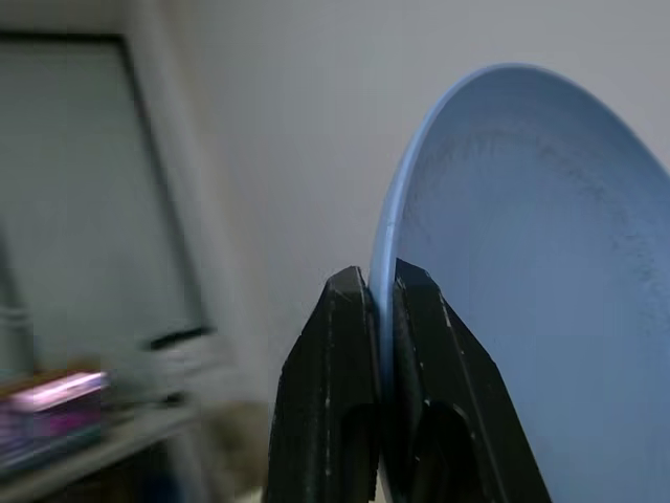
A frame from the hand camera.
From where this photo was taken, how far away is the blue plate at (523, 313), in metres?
Its depth is about 0.139 metres.

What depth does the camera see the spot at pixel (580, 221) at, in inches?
The camera is 6.6 inches from the spot at pixel (580, 221).

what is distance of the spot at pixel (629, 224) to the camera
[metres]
Roughly 0.186 metres from the viewpoint.

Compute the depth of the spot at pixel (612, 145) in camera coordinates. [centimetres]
It's about 17.4 centimetres away.

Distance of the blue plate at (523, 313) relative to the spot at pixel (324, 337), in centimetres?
Roughly 9.8 centimetres in a straight line.

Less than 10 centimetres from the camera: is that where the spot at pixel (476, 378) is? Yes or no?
yes

